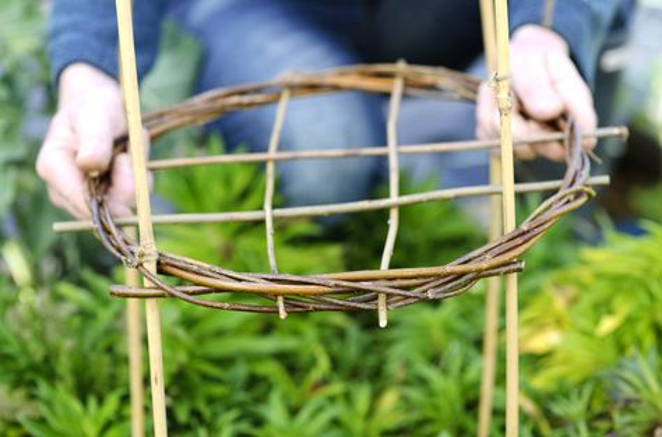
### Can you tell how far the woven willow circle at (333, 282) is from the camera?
roughly 90.8 centimetres

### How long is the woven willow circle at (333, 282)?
roughly 36.0 centimetres

